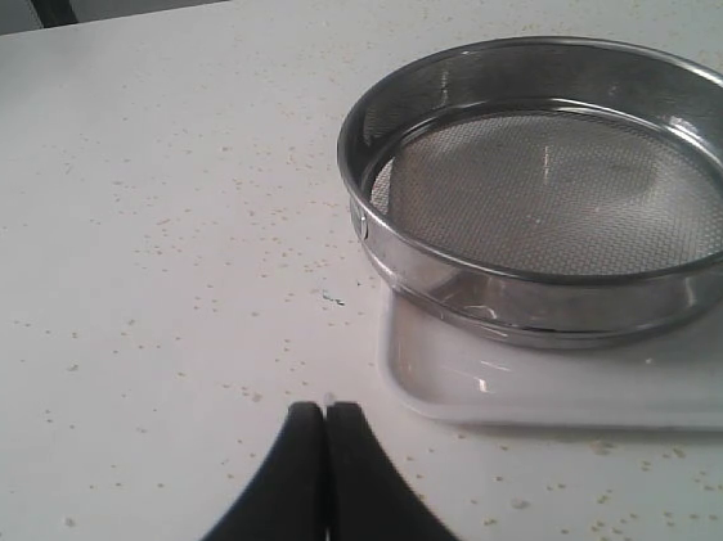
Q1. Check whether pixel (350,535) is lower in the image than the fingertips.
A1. yes

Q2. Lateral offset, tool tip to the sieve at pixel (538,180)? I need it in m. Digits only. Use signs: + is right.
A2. 0.119

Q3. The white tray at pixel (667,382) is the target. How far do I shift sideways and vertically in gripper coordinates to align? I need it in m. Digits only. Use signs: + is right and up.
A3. [0.143, -0.060]

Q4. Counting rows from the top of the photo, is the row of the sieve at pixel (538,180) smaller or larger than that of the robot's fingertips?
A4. smaller

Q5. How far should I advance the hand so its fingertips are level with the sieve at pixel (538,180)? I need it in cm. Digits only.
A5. 24.1

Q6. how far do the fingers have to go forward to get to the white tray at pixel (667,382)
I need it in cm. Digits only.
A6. 13.1

